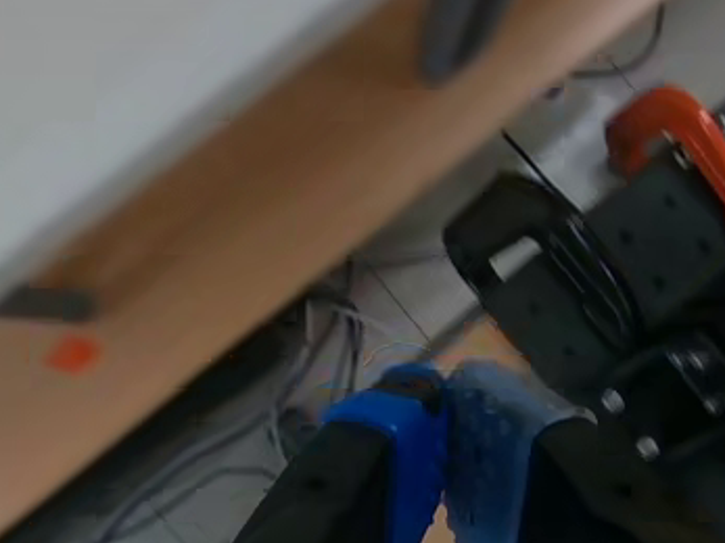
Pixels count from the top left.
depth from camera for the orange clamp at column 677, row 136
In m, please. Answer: Roughly 0.435 m.
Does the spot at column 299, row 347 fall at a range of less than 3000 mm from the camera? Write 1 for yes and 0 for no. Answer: 1
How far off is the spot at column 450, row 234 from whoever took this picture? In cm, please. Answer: Roughly 57.6 cm.
